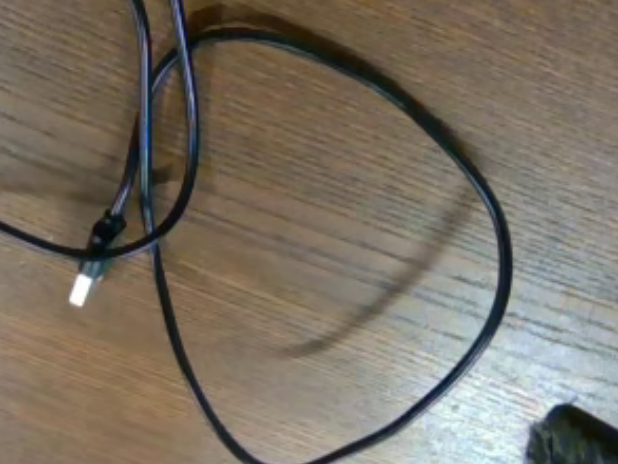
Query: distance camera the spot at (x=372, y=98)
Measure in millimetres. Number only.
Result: 190
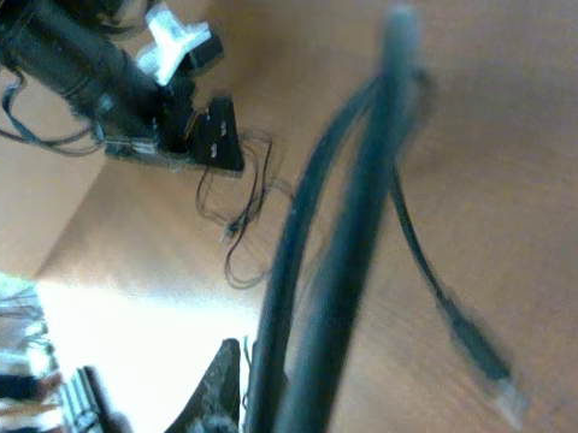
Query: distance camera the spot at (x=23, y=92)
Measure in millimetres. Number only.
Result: 669
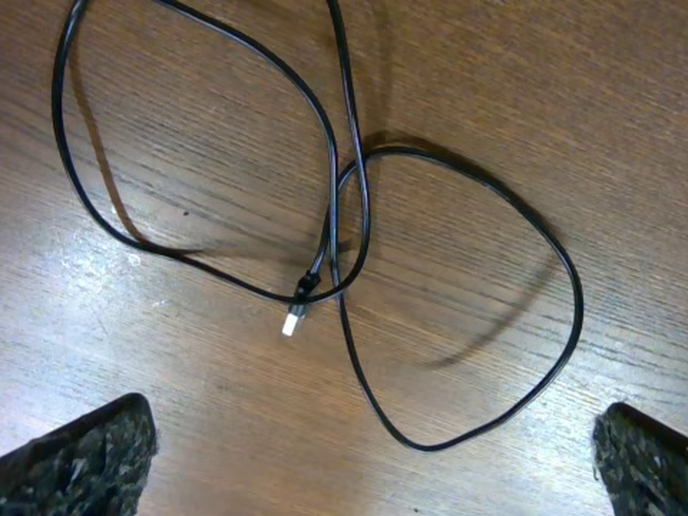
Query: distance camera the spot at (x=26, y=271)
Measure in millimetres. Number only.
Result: 250
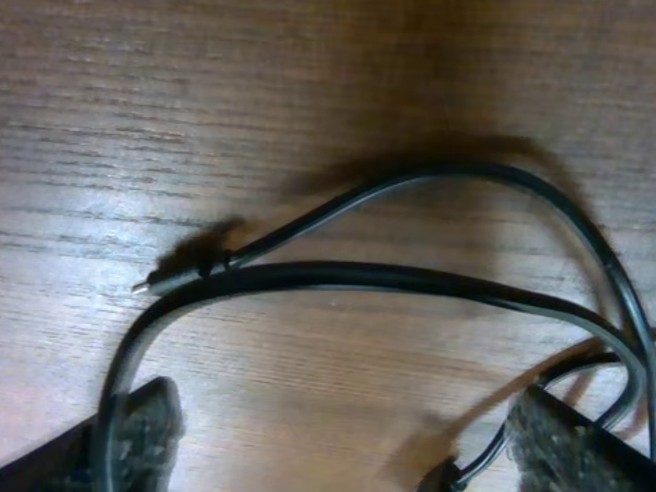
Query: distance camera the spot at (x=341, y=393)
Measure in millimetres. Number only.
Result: 129
